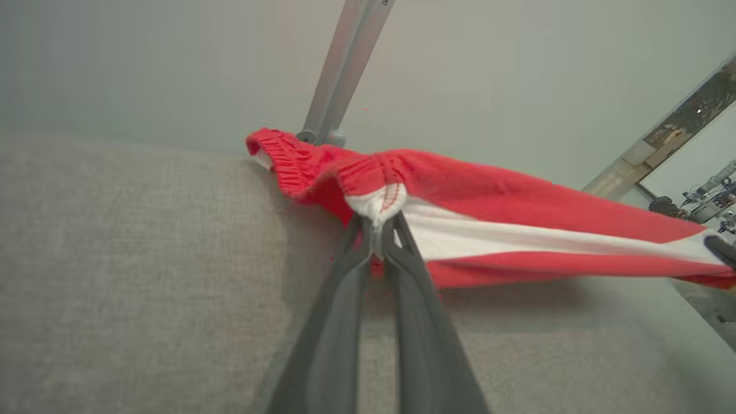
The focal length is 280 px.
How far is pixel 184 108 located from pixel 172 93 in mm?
23

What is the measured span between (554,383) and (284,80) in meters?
0.406

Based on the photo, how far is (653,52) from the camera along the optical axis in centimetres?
53.7

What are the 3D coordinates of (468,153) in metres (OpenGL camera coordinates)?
(0.221, 0.099, -0.616)

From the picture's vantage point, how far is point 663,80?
0.605 m

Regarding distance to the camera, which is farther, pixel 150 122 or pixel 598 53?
pixel 598 53

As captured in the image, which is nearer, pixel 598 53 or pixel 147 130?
pixel 147 130

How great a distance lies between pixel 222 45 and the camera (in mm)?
327

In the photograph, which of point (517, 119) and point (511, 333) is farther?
point (517, 119)

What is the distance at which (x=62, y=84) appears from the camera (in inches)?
11.88

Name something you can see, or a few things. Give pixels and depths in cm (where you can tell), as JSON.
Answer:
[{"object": "garment", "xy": [489, 195]}, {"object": "metal rail", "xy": [345, 64], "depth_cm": 39.1}]

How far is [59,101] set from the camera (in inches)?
12.27

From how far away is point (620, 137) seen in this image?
718 mm

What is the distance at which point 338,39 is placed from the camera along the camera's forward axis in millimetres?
363

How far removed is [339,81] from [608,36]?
49.7 centimetres

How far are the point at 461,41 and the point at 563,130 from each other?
0.388 meters

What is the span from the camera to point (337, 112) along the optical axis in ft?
1.458

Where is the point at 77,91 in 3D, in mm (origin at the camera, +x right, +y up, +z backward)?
(-340, 126, -312)
